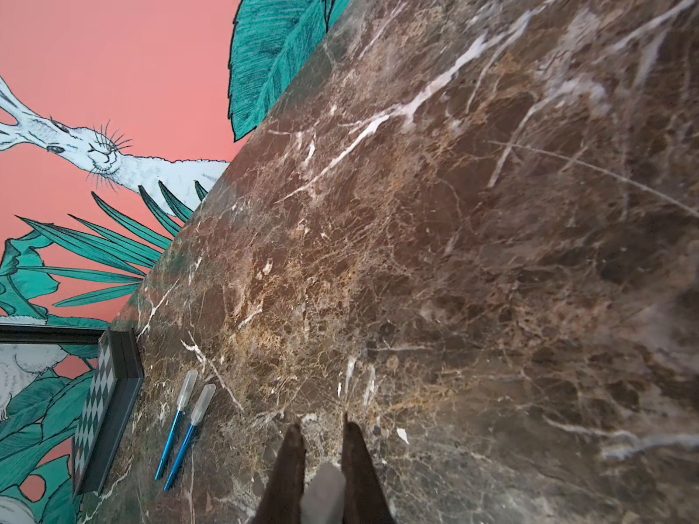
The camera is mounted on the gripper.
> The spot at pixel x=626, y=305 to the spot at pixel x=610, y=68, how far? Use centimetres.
~9.8 centimetres
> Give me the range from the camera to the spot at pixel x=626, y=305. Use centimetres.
~12.6 centimetres
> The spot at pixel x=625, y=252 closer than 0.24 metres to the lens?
Yes
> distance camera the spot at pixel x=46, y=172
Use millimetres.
~341 millimetres
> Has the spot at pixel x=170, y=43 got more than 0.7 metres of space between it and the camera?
No
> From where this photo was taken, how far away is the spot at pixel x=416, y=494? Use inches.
~6.2 inches
